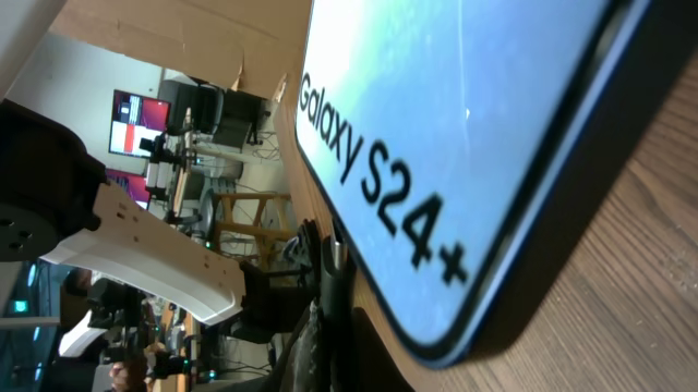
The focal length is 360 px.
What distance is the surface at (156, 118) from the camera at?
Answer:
2.6 metres
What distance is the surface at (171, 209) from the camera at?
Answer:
2.5 metres
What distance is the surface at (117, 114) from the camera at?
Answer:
2.5 metres
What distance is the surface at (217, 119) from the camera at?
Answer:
3.6 metres
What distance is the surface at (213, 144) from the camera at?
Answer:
3.7 metres
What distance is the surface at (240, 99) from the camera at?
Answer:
3.6 metres
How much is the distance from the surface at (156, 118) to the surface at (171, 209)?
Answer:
0.7 metres
